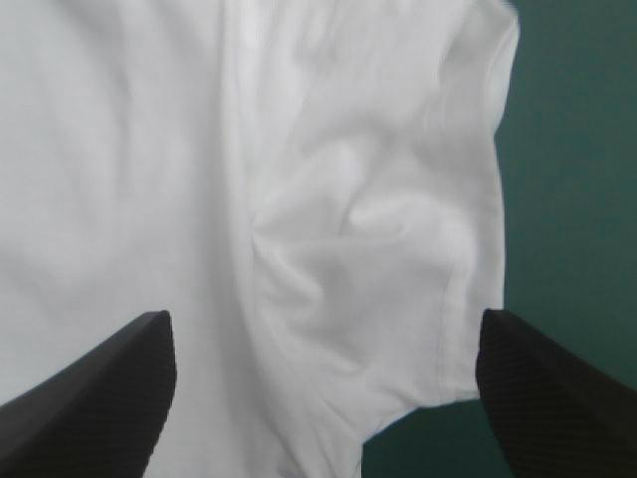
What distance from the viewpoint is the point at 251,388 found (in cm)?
21.2

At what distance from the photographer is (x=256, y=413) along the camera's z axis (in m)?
0.213

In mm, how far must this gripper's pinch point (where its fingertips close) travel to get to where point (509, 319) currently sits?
44

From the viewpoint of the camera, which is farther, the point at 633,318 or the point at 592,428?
the point at 633,318

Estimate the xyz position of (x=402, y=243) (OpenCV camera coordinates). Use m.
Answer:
(0.034, 0.011, 0.198)

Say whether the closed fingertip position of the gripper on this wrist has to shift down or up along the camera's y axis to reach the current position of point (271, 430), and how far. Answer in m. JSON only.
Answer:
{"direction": "down", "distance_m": 0.060}

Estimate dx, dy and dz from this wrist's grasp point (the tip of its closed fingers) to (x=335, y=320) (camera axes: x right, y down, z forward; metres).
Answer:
(0.006, 0.011, 0.081)

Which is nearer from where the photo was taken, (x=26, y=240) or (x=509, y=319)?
(x=509, y=319)

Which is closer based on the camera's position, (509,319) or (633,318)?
(509,319)

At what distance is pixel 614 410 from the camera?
0.076 metres

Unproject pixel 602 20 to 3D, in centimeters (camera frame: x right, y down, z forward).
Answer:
(10.2, -7.0, 17.8)

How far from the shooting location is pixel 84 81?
0.204 meters

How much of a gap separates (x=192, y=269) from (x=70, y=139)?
7.5cm

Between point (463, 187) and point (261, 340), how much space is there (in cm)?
10.4

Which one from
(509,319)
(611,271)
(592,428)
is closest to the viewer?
(592,428)

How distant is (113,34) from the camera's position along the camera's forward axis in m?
0.199

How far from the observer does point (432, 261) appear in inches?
7.77

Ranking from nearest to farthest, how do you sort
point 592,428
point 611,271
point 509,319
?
point 592,428 → point 509,319 → point 611,271

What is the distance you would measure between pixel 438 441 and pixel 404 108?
0.456 feet

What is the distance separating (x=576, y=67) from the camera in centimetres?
18.2

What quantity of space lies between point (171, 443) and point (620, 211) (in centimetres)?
20.8

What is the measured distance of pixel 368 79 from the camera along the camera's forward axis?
19.3 centimetres

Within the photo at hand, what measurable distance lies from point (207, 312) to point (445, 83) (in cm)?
13.5

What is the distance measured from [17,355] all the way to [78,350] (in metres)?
0.029

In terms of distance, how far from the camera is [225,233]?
0.204m

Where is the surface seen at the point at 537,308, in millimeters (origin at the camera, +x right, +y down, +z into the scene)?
(87, 37, 197)

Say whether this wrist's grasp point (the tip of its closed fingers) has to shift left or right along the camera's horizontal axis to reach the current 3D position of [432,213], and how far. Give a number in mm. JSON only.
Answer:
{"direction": "right", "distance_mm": 45}
